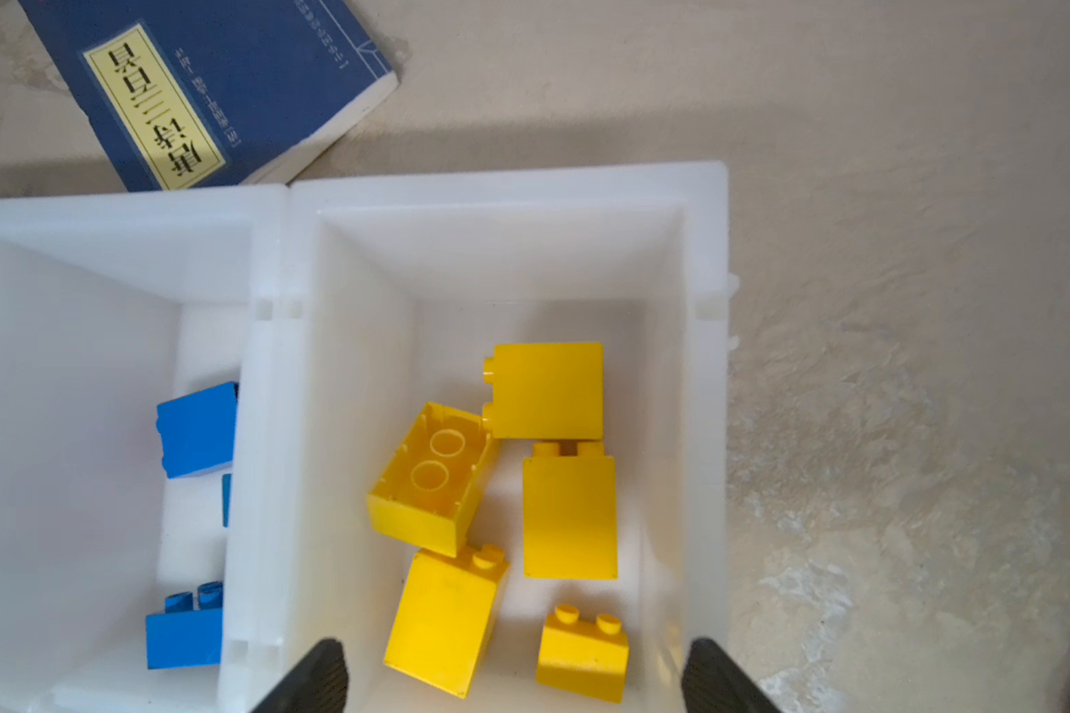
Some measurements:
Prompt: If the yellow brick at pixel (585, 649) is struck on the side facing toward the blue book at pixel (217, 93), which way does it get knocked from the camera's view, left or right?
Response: Right.

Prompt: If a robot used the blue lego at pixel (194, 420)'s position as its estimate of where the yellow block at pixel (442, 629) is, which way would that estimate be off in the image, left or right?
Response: Left.

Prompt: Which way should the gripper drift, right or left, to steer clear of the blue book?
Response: Right.

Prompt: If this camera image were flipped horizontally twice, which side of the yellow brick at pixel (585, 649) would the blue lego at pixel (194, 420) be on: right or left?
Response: Left.

